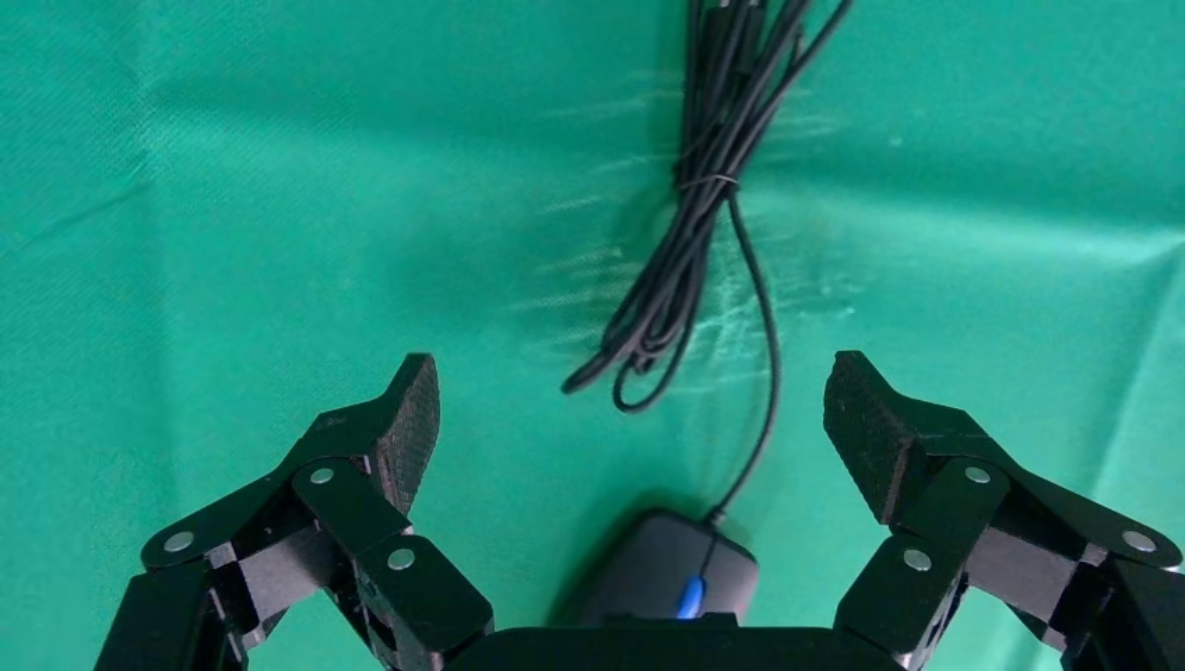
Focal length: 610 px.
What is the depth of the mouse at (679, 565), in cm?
22.2
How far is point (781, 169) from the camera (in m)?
0.192
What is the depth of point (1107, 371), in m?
0.227
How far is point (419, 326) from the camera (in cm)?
19.0
